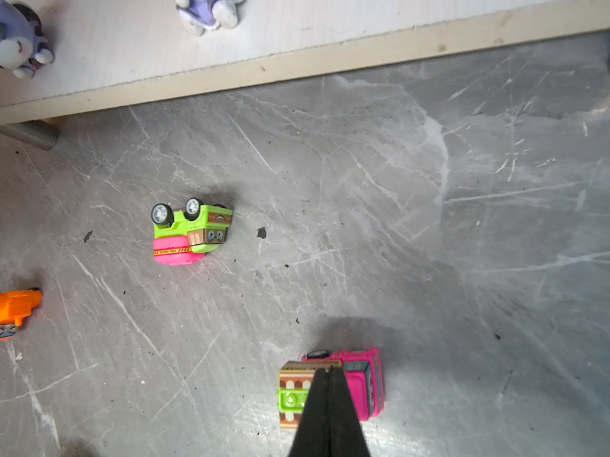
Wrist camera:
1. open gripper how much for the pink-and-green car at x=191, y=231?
Approx. 4.7cm
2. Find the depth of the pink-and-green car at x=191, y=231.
Approx. 16.9cm
